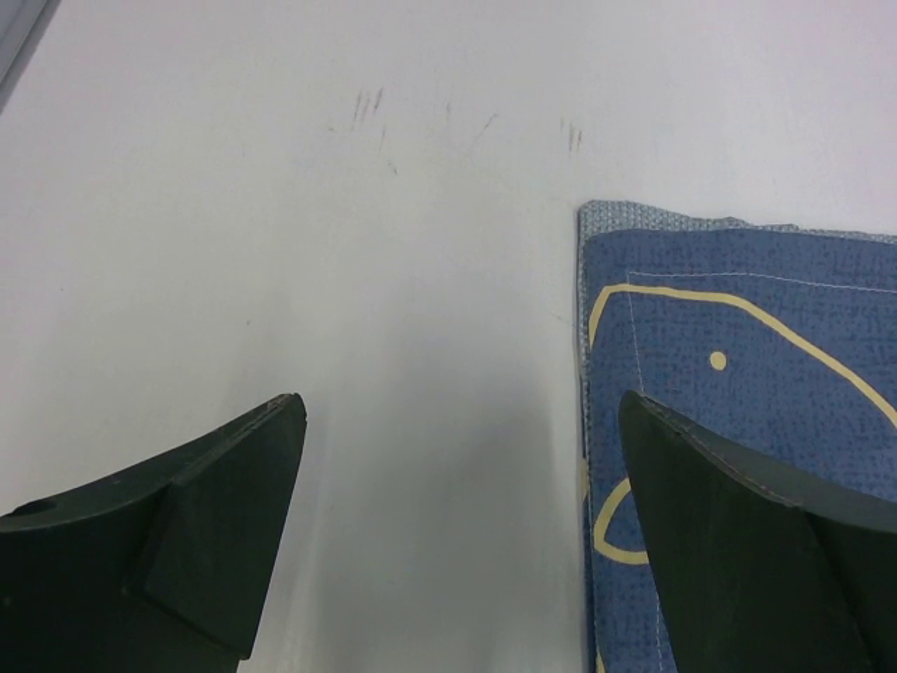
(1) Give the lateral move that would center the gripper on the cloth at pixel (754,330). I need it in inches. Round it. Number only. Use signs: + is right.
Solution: 4
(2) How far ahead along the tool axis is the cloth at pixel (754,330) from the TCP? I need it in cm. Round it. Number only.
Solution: 5
